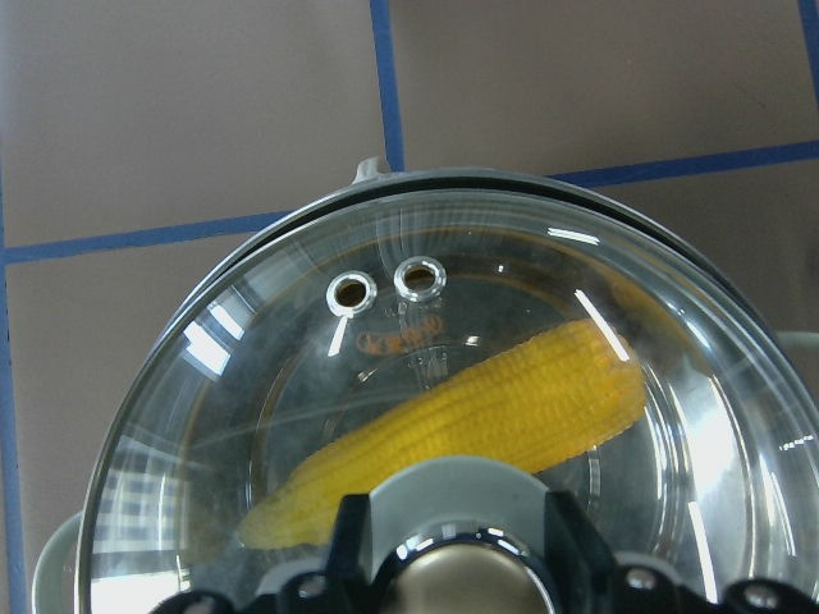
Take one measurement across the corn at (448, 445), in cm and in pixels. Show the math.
True span ≈ 17.2 cm
Edges: (244, 541), (635, 359)
Span in the image = √((635 - 244)² + (541 - 359)²) = 431 px
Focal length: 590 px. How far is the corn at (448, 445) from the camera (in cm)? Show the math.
Depth = focal length × true span / span in the image = 590 × 17.2 / 431 = 23.5 cm
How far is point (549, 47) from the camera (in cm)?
33.7
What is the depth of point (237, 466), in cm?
23.9
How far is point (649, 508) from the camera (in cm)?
24.8
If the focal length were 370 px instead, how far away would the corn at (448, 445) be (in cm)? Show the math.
Depth = focal length × true span / span in the image = 370 × 17.2 / 431 = 14.8 cm
